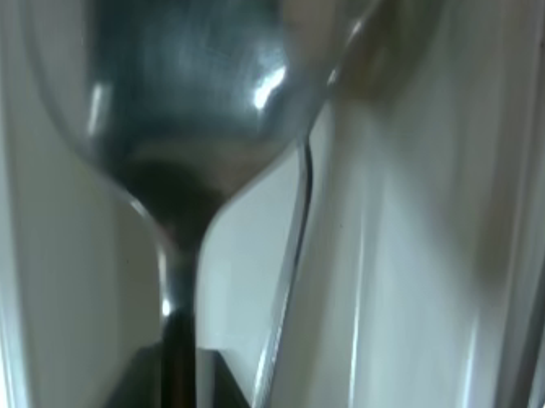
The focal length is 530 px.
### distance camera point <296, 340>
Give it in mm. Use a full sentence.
Along the camera's viewing axis, point <296, 340> is 169 mm out.

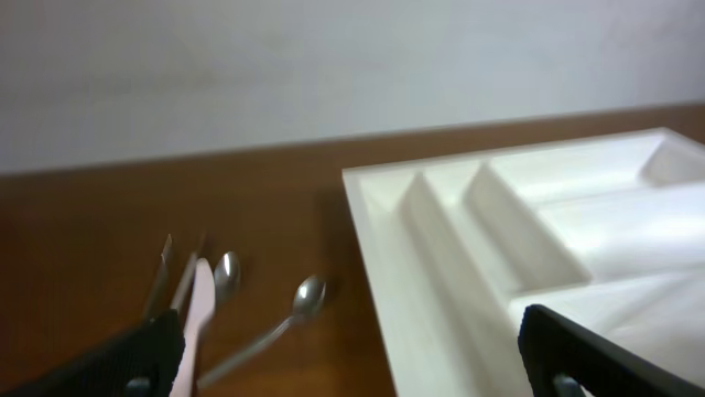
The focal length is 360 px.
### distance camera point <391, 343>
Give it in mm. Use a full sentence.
Along the camera's viewing axis, point <391, 343> is 245 mm out.

